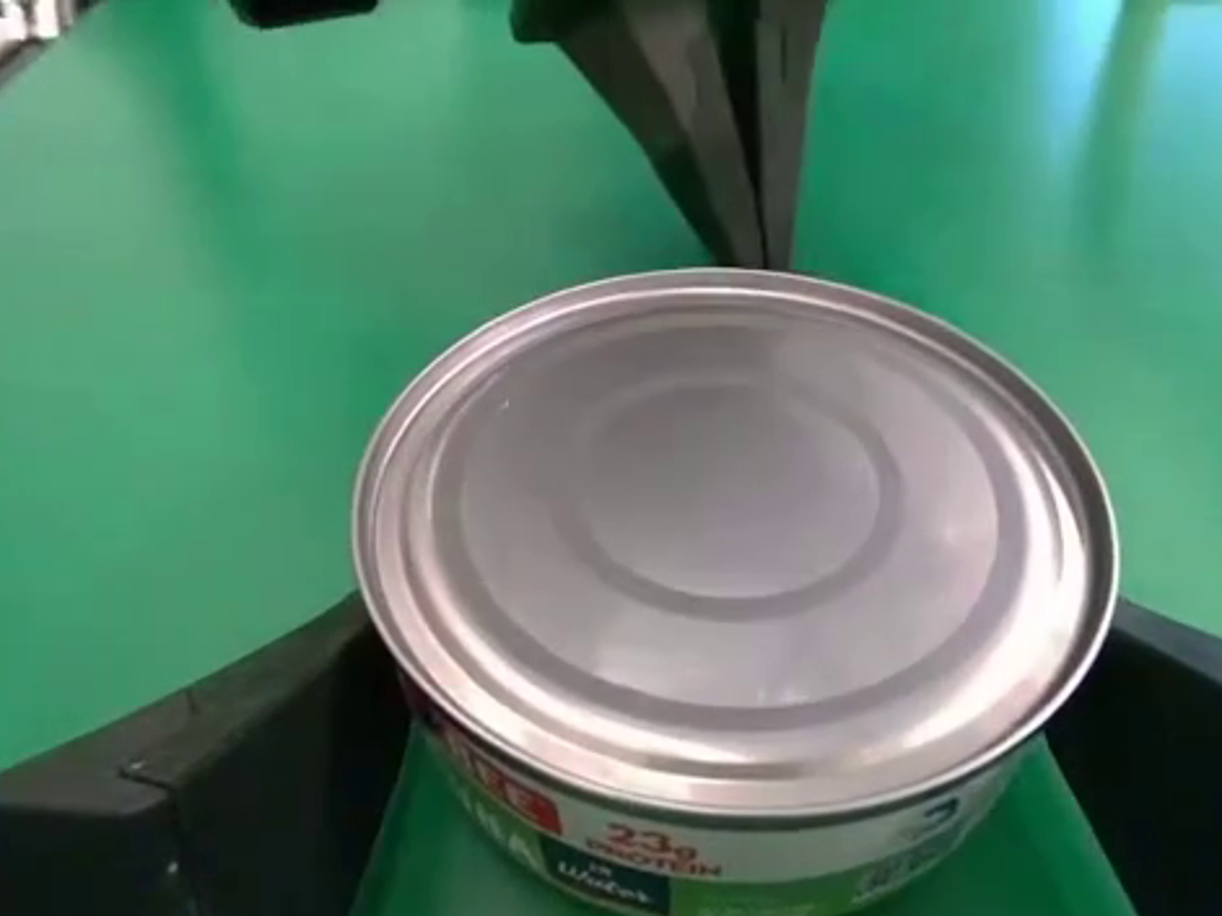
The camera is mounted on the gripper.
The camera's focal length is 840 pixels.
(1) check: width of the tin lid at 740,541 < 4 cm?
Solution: no
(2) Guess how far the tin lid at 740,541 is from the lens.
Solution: 8.8 cm
